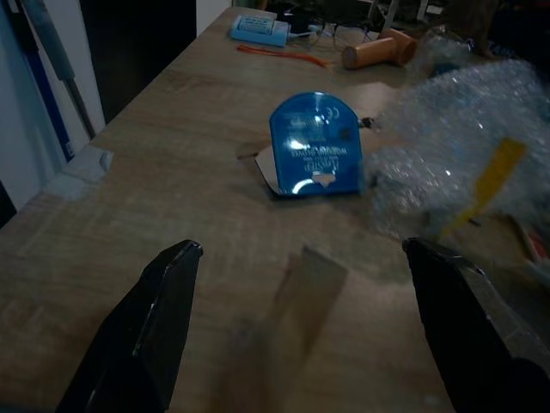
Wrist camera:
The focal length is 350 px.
Q: Report the point-to-point distance between the small cardboard scrap at pixel [306, 285] and the blue round packet at pixel [315, 148]. [mm]
A: 109 millimetres
Q: Let's figure out how wide the blue round packet at pixel [315, 148] is. [mm]
A: 69 millimetres
Q: Depth reading at the blue round packet at pixel [315, 148], in mm?
A: 263 millimetres
Q: What's the depth of the small cardboard scrap at pixel [306, 285] in this frame, in mm?
A: 199 millimetres
